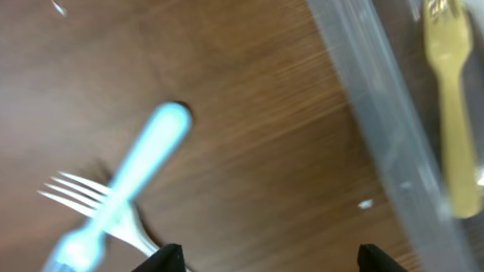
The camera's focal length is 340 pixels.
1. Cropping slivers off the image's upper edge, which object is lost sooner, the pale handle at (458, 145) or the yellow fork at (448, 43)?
The yellow fork
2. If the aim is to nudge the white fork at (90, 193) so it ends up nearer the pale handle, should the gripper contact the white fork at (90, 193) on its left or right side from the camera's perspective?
Left
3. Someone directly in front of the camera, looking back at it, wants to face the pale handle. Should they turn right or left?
Left
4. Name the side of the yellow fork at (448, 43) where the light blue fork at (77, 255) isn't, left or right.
Right
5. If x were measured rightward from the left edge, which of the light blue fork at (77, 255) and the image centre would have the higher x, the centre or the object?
The centre
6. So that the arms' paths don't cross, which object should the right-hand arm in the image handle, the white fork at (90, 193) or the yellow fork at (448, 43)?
The yellow fork
